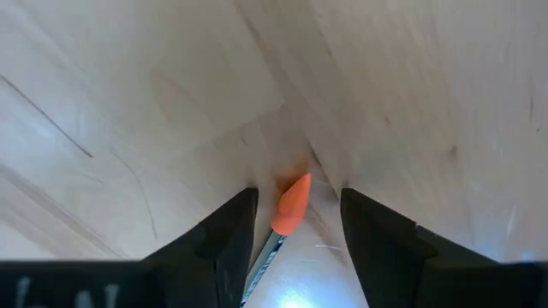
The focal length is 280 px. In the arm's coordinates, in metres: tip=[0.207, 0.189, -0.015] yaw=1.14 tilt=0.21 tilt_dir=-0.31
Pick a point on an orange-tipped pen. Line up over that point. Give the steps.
Orange-tipped pen: at (291, 205)
Spot straight below the gripper: (299, 201)
Gap right in the picture ≈ -0.003 m
Gap up in the picture ≈ 0.000 m
Picture right, in the arm's axes = (cos(yaw), sin(yaw)) = (cos(1.14), sin(1.14)) = (0.418, 0.909)
Picture up, in the arm's axes = (-sin(yaw), cos(yaw)) = (-0.909, 0.418)
Move = gap right × picture right + gap up × picture up = -0.003 × (0.418, 0.909) + 0.000 × (-0.909, 0.418) = (-0.001, -0.003) m
New position = tip + move = (0.207, 0.189) + (-0.001, -0.003) = (0.206, 0.186) m
Distance to move = √((-0.001)² + (-0.003)²) = 0.003 m
Lined up before moving (within 0.02 m)? 0.003 < 0.02, so yes
